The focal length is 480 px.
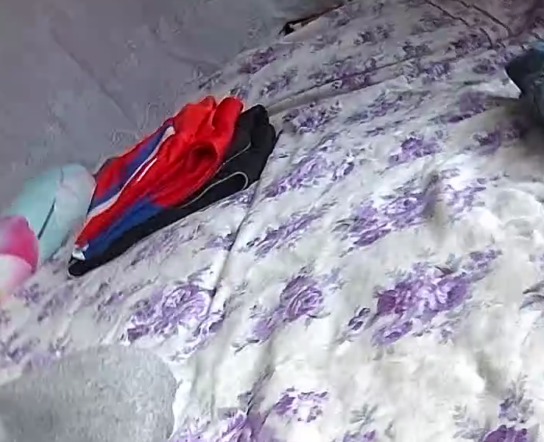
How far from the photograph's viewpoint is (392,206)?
283 millimetres

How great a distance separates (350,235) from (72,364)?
0.17 metres

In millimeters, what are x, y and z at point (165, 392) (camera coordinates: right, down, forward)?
(-43, 67, 180)

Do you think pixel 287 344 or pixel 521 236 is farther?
pixel 287 344

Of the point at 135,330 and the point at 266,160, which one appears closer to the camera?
the point at 135,330

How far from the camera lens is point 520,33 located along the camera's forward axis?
52.9cm

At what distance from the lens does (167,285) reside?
33.7 centimetres

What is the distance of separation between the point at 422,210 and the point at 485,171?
0.152 ft

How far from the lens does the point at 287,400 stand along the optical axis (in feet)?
0.57

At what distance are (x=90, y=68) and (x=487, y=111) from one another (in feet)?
2.52

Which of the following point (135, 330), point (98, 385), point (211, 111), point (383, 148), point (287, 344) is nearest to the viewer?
point (98, 385)

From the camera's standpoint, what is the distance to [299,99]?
0.66m

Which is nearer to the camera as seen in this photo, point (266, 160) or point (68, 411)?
point (68, 411)

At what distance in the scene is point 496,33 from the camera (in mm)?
559

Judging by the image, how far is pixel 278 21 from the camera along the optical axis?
768 millimetres

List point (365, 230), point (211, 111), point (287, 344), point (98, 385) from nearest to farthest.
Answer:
point (98, 385) → point (287, 344) → point (365, 230) → point (211, 111)

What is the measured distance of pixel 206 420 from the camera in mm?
190

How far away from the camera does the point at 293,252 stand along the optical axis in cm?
29.4

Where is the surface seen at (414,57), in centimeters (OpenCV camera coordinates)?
(18.3, -22.8, 60.0)

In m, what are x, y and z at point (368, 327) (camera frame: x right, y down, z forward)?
(0.039, 0.042, 0.187)

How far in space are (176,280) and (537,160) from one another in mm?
253

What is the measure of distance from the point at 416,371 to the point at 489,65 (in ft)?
1.50

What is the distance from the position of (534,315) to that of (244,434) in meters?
0.12
